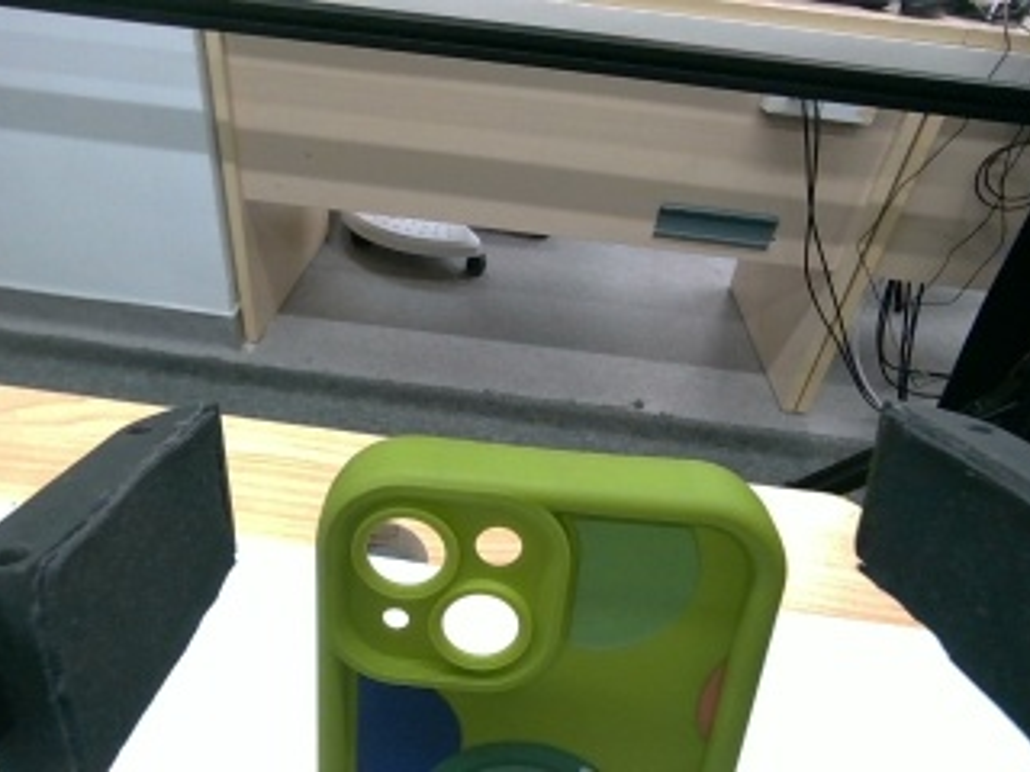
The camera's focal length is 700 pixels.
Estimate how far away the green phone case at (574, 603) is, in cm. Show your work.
Physical size ≈ 7.5 cm
Endpoints: (317, 603), (780, 603)
Apparent size = 780 - 317 = 463 px
Distance from the camera = focal length × physical size / apparent size = 700 × 7.5 / 463 = 11.3 cm
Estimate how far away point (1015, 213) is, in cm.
119.4
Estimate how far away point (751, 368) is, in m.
1.637
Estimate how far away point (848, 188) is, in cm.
120.1
